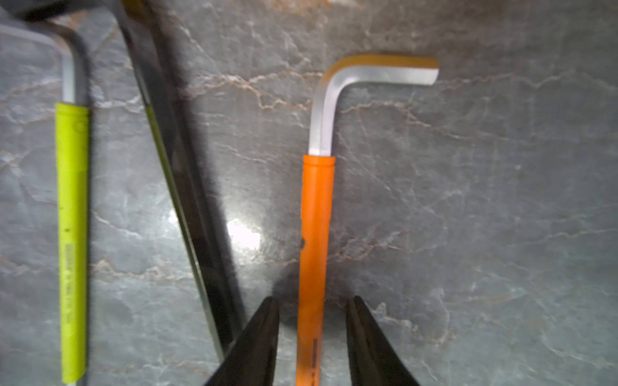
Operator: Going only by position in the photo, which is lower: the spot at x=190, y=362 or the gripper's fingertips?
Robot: In the photo, the spot at x=190, y=362 appears lower than the gripper's fingertips.
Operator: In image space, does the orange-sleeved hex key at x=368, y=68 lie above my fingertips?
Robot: Yes.
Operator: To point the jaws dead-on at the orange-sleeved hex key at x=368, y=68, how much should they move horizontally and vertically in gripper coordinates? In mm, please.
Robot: Move 18 millimeters right and 89 millimeters up.
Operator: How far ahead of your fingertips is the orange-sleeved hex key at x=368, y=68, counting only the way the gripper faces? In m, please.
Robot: About 0.017 meters, forward only.
